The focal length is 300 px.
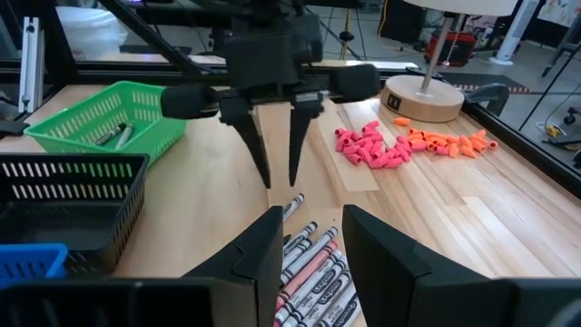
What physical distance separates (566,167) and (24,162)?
2.059 feet

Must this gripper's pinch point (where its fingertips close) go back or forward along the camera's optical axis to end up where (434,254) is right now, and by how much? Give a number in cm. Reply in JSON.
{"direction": "back", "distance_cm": 4.1}

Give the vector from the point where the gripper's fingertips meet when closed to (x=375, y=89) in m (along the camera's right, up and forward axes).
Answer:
(0.062, 0.081, 0.136)

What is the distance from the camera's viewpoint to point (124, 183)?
11.43 inches

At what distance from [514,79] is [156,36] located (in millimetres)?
3978

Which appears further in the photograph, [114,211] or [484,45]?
[484,45]

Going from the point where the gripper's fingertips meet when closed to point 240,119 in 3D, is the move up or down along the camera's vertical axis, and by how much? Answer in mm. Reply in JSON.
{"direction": "up", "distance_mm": 57}

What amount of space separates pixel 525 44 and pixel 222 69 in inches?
213.97

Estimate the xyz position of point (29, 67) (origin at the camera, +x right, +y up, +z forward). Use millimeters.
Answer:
(-392, 148, 443)

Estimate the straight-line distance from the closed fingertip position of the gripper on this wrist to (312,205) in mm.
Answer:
214

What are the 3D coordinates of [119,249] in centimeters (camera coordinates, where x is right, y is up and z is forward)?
(-14.0, -7.0, 24.4)

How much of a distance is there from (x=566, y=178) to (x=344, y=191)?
298mm

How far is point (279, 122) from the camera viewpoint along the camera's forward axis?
0.466 meters

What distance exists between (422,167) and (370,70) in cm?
20.5

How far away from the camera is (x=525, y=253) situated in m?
0.288

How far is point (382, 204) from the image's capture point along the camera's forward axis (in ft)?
1.084

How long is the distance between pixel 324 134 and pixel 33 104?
43.7cm

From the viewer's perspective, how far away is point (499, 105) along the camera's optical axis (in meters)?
0.554

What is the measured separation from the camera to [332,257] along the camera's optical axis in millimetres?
263

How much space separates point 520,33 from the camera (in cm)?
350.2

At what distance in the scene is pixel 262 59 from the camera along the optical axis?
20.6cm

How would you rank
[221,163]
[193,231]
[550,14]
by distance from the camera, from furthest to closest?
[550,14]
[221,163]
[193,231]

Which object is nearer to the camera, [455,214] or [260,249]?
[260,249]

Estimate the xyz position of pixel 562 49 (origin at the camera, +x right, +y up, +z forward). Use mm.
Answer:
(3253, 1372, 3475)

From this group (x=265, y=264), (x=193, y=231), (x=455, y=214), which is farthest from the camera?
(x=455, y=214)

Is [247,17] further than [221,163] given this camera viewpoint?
No

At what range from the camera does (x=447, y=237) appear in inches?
11.72
